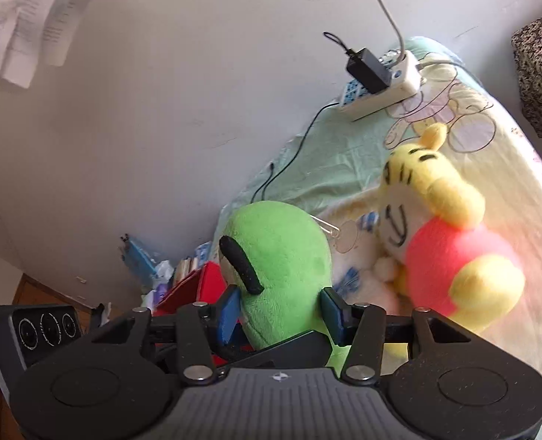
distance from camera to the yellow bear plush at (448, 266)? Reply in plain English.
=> The camera is separated from the yellow bear plush at (448, 266) by 148 mm.
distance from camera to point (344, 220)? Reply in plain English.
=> The camera is separated from point (344, 220) by 382 mm.
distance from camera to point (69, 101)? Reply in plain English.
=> The camera is separated from point (69, 101) by 601 mm.
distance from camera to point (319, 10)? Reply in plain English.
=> The camera is separated from point (319, 10) by 429 mm.
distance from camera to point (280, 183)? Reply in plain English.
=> The camera is separated from point (280, 183) by 628 mm.
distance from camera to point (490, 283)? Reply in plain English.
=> The camera is separated from point (490, 283) by 106 mm.
